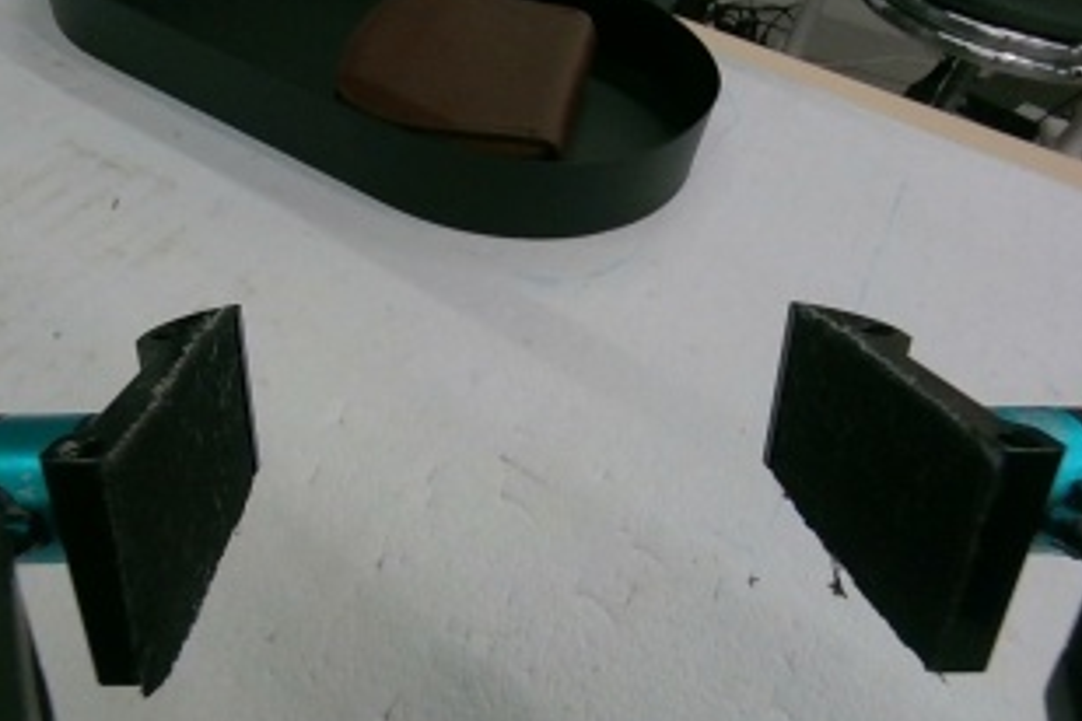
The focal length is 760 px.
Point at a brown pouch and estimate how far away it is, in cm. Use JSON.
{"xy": [463, 64], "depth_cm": 26.9}
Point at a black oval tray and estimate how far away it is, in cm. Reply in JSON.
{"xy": [274, 33], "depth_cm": 33.2}
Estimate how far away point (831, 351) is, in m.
0.096
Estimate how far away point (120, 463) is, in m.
0.073
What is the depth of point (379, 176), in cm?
25.2
